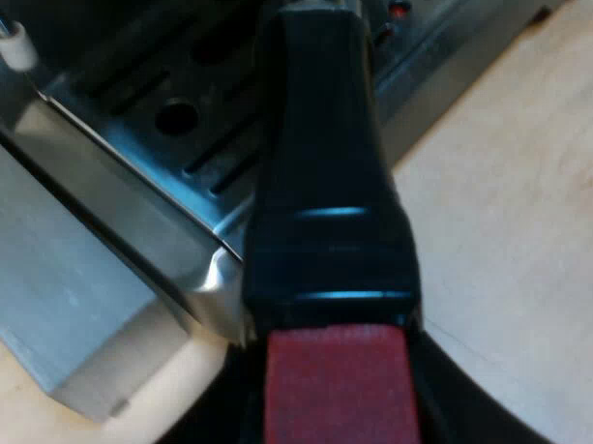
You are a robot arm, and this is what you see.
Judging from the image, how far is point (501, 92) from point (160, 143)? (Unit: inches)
roughly 7.4 inches

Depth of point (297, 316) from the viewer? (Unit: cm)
I'd say 8.1 centimeters.

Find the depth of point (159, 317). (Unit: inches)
9.3 inches or so.

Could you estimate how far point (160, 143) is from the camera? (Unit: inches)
Maybe 9.9 inches.

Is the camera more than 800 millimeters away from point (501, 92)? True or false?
false

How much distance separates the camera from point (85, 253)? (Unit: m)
Somewhere near 0.235 meters.

